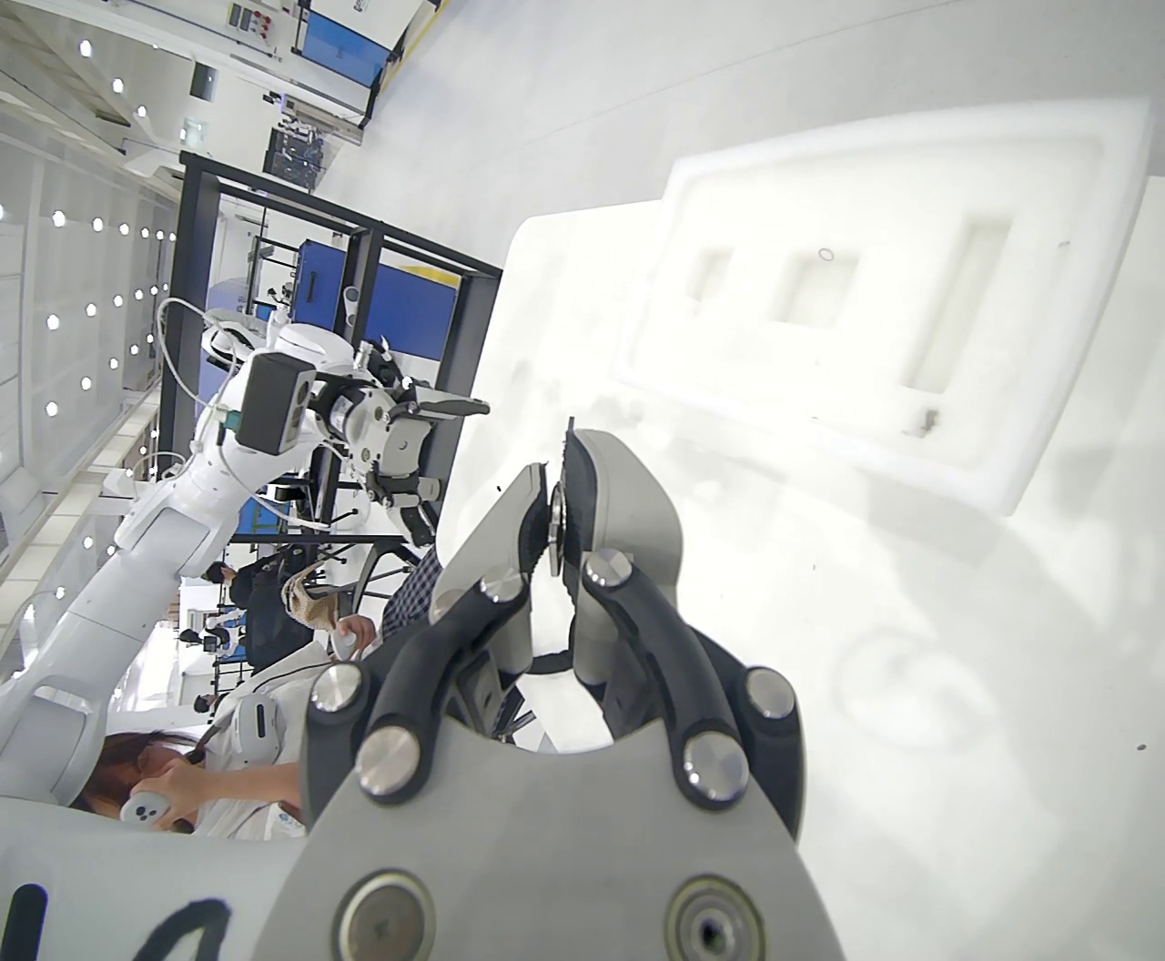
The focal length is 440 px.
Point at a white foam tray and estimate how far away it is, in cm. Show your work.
Pixel: (892, 295)
Edge pixels: (822, 448), (929, 113)
Apparent size = √((929 - 822)² + (448 - 113)²) = 352 px
Real size ≈ 20.1 cm
Distance = focal length · real size / apparent size = 440 · 20.1 / 352 = 25.1 cm
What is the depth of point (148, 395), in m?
5.12
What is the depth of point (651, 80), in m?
1.39
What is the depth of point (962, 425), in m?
0.21
